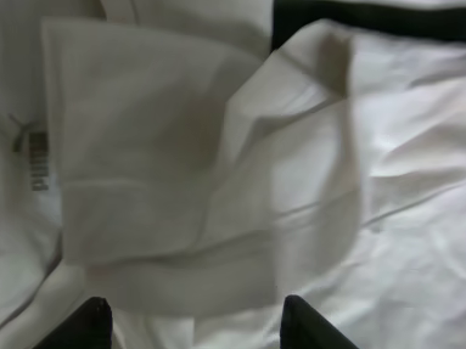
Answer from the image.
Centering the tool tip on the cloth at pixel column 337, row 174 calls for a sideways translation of 55 mm to the right.
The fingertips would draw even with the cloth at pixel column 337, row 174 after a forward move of 58 mm.
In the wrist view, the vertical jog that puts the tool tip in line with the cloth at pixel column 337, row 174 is 10 mm up.
